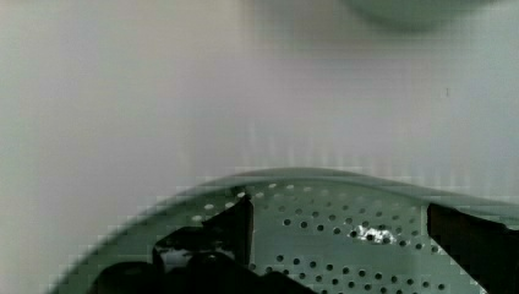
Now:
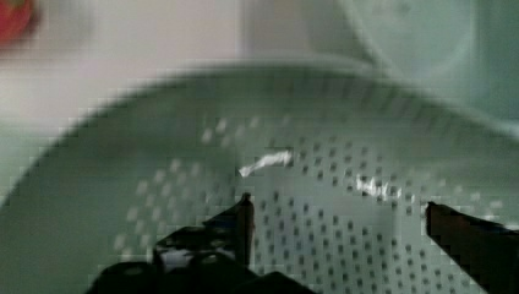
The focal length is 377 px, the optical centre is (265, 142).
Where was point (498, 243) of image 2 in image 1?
on the gripper
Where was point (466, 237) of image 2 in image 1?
on the gripper
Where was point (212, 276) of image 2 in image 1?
on the gripper
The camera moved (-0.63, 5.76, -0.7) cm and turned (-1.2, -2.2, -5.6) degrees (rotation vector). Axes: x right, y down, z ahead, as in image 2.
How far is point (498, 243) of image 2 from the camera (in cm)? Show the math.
Same point in image 1: it moves with the camera, so can't triangulate
Depth: about 12.2 cm
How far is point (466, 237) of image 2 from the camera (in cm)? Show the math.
Same point in image 1: it moves with the camera, so can't triangulate
Depth: about 14.0 cm
